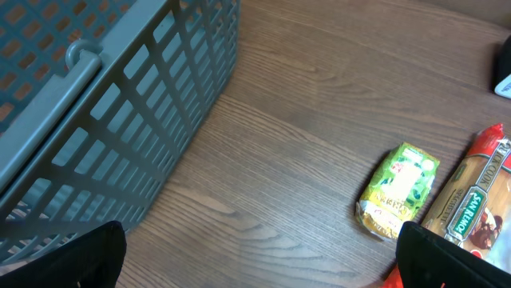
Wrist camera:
<question>Checking alignment with the basket @ (x=94, y=141): does the arm go left or right?</question>
<answer>left</answer>
<question>What's the forward offset of the green printed package from the fingertips along the tool axis? In inches, please.</question>
<answer>~8.1 inches</answer>
<question>Please report the left/right offset of the green printed package from the gripper. In inches, please.</question>
<answer>7.1 inches right</answer>
<question>How much more must the gripper move forward for its fingers to be level with the basket @ (x=94, y=141)? In inches, please.</question>
<answer>~3.9 inches</answer>
